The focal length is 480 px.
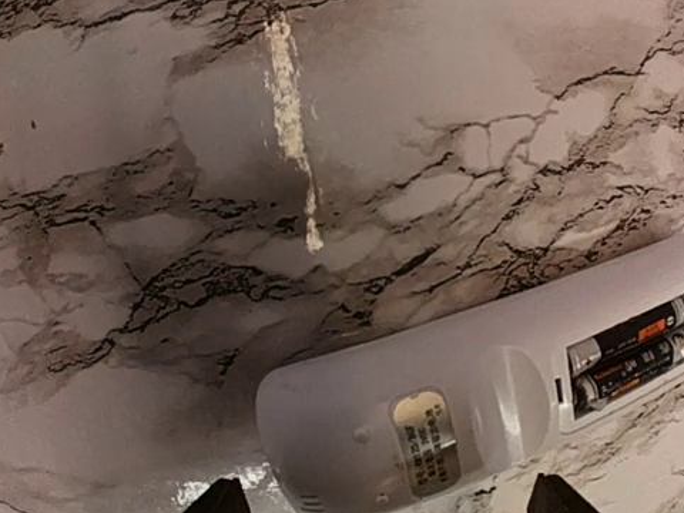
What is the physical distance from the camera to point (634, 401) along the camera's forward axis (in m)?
0.111

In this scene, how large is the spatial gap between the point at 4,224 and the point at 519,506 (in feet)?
0.553

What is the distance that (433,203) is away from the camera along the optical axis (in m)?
0.117

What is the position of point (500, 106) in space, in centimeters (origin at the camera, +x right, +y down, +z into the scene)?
(4.1, -3.9, 11.7)

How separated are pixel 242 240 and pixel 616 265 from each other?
0.322 ft

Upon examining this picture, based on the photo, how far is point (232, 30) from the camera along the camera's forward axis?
0.105 m

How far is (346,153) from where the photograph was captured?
0.369 ft

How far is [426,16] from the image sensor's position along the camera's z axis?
0.111 meters

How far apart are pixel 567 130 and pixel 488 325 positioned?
0.197 ft

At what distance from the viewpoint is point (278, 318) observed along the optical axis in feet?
0.375

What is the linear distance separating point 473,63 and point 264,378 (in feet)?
0.309

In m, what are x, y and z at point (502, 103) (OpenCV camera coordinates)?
(0.041, -0.040, 0.117)

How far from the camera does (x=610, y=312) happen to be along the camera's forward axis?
0.353ft

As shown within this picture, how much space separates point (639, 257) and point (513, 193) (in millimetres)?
42

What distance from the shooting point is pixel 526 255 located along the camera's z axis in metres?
0.122

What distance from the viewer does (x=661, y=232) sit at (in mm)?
129

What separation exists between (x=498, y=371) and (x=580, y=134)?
71 millimetres

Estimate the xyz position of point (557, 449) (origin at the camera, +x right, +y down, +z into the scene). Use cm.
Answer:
(6.6, 6.1, 13.1)
